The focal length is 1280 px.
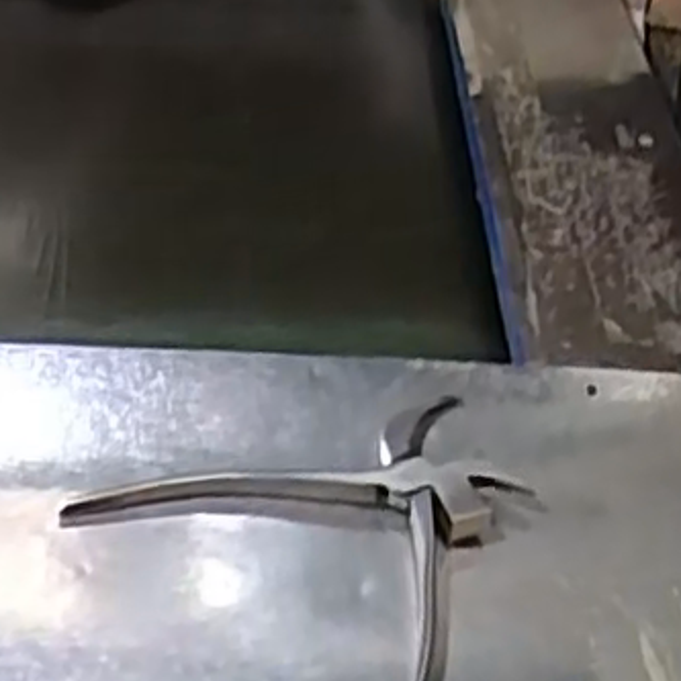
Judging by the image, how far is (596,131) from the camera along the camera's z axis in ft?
2.602

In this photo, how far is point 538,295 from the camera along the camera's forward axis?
2.190 ft

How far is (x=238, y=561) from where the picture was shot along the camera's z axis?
0.531 metres

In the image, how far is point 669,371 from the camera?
63.0 cm

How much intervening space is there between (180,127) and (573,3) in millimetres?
356

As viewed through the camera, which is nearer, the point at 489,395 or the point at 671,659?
the point at 671,659

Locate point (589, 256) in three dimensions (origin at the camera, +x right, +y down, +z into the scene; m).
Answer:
(0.137, -0.046, 0.696)

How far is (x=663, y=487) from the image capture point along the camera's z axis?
1.881 ft

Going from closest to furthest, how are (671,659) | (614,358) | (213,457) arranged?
(671,659) < (213,457) < (614,358)

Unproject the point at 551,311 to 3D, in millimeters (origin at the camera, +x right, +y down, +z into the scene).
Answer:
(109, -15, 659)

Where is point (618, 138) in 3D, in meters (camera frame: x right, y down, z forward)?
(0.174, -0.126, 0.789)

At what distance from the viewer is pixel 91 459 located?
0.563m

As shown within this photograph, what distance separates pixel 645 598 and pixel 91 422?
0.250m

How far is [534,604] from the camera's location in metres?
0.522

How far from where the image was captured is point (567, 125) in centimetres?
79.6

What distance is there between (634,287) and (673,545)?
0.177 metres

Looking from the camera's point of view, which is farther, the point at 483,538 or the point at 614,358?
the point at 614,358

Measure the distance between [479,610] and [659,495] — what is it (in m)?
0.107

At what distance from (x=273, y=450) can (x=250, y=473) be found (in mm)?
16

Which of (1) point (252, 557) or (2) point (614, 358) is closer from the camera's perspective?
(1) point (252, 557)

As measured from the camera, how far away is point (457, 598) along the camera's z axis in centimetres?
52.4

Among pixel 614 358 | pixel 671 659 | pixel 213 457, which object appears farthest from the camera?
pixel 614 358

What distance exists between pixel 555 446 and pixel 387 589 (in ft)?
0.373
